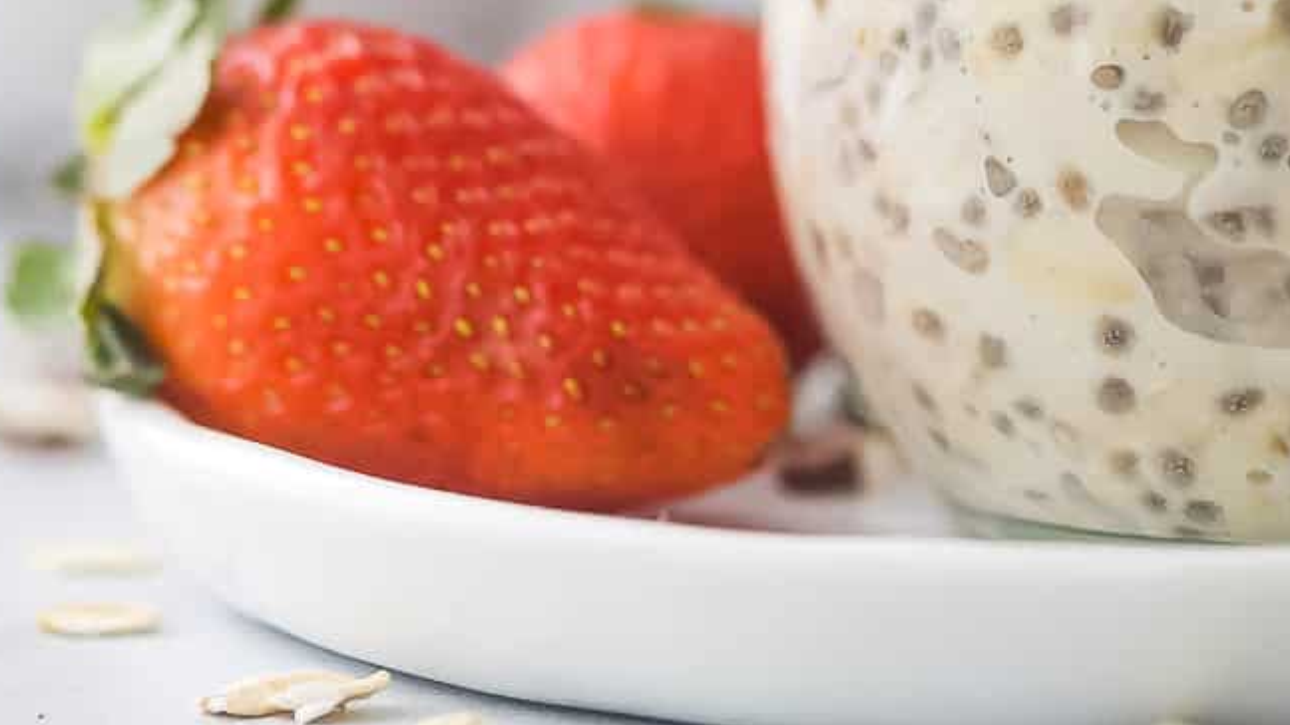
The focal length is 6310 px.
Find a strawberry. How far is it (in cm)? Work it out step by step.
Location: (387, 259)
Opposite edges: (86, 116), (767, 445)
Span in the image = √((767 - 86)² + (445 - 116)²) = 756 px
Physical span ≈ 4.6 cm
Distance from the camera = focal length · physical span / span in the image = 6310 · 4.6 / 756 = 38.4 cm
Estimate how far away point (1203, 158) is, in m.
0.361
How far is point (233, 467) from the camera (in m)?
0.372
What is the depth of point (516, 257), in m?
0.384
